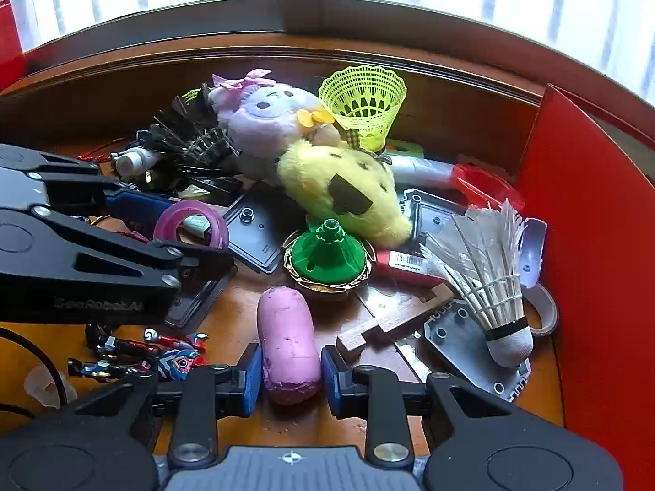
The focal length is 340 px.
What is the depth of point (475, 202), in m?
0.234
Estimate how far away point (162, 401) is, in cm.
8.3
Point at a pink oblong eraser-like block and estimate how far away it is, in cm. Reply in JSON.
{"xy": [289, 342], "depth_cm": 14.9}
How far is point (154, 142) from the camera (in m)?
0.240
